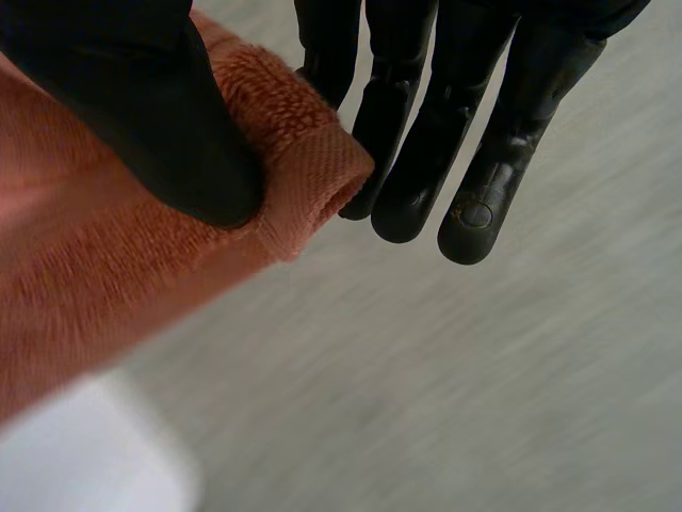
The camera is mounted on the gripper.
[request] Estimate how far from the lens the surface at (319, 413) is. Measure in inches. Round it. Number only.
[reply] 24
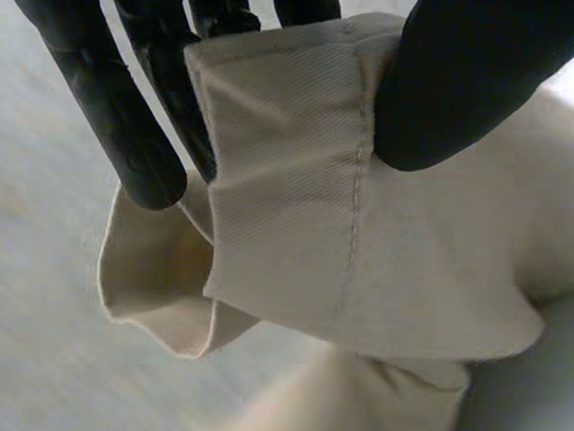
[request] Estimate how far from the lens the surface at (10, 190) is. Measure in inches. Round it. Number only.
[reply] 22
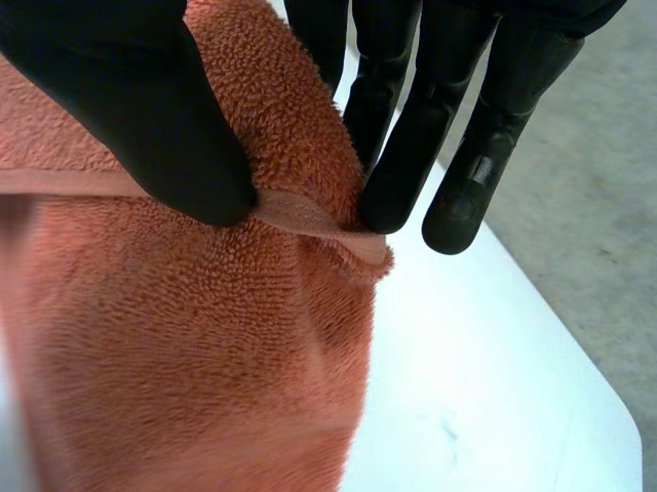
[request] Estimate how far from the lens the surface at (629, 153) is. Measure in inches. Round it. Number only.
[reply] 21
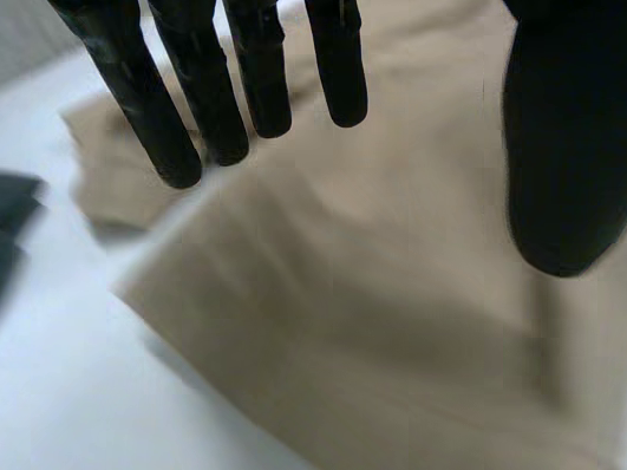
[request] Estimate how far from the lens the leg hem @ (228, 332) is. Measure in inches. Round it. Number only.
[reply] 9
